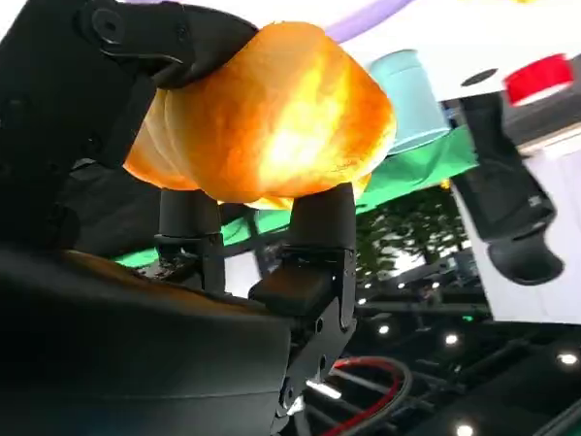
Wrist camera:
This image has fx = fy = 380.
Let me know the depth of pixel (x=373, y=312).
approximately 18.1 feet
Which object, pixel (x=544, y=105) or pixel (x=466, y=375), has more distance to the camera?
pixel (x=466, y=375)
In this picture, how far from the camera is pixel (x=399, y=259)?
approximately 13.1 feet
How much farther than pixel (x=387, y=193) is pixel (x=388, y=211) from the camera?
approximately 9.6 feet
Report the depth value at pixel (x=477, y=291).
approximately 15.6 feet
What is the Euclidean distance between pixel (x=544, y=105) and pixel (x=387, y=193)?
approximately 3.0 feet
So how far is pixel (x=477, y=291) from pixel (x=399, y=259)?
approximately 5.0 feet
